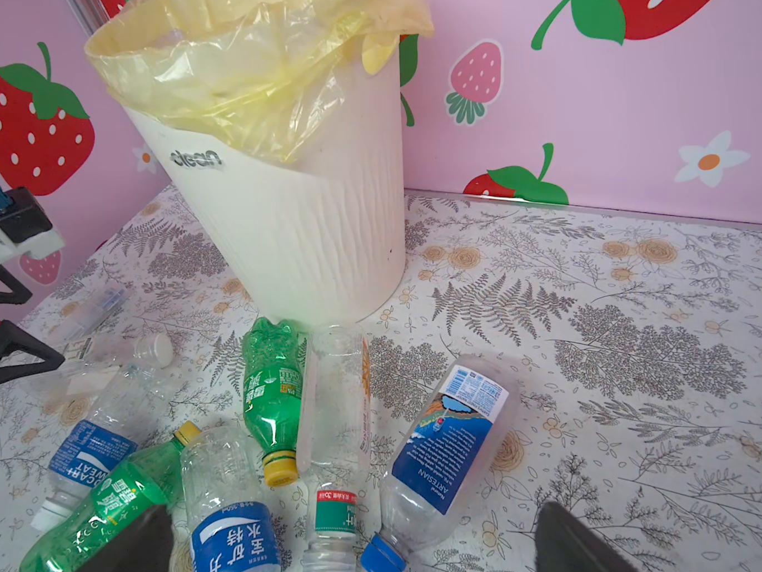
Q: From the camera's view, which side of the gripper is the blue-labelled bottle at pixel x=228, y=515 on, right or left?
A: Left
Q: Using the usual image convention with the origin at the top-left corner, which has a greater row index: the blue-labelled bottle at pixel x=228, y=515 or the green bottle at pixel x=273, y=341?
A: The blue-labelled bottle
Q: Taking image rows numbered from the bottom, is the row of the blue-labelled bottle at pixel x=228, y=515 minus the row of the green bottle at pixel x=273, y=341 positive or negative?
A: Negative
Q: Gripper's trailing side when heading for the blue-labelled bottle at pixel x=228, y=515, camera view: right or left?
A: Right
